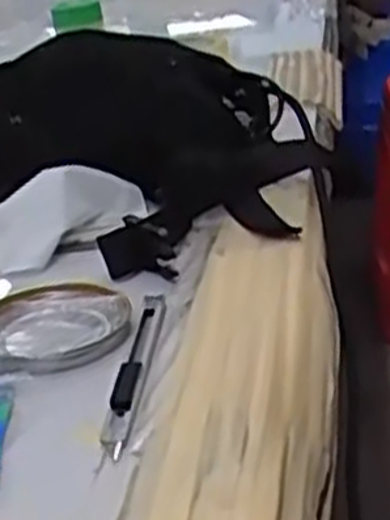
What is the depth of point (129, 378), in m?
0.451
